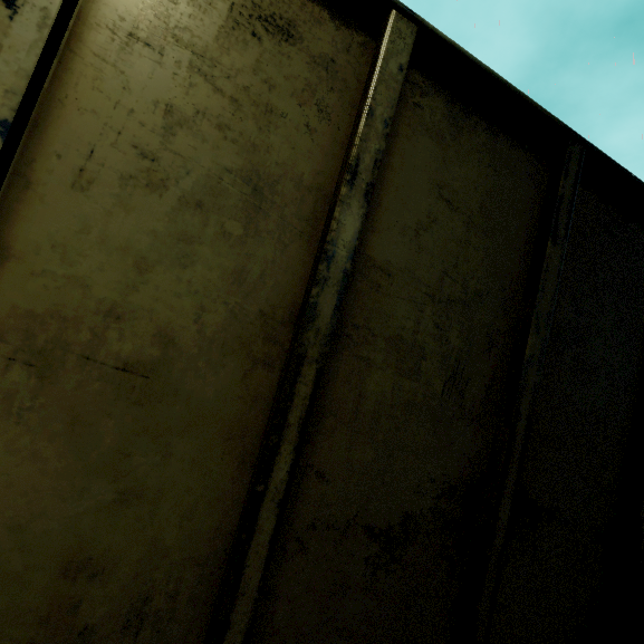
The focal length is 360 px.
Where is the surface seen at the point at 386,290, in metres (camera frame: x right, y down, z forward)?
(0.28, -0.14, 1.58)

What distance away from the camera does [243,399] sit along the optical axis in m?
1.33

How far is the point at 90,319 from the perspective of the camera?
114cm

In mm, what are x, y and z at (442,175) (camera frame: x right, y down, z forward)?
(569, -691, 1706)

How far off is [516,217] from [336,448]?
149 cm

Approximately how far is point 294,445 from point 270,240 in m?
0.78

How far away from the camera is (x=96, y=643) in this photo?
1132mm

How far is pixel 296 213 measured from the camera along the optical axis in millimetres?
1421

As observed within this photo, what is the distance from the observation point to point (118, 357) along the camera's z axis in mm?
1171

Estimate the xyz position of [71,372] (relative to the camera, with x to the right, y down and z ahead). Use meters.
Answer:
(-0.80, 0.16, 1.12)

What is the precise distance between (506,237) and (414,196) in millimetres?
580

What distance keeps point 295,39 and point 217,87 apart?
41cm

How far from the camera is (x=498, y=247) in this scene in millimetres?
1835

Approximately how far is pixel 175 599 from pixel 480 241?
196 centimetres

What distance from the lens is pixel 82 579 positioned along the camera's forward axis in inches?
44.1

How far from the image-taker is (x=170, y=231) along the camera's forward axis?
1240mm

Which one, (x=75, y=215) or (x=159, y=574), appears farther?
(x=159, y=574)

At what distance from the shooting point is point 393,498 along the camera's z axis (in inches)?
61.8

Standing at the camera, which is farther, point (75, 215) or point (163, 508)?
point (163, 508)

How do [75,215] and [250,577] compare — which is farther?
[250,577]

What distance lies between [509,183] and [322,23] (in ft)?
3.83
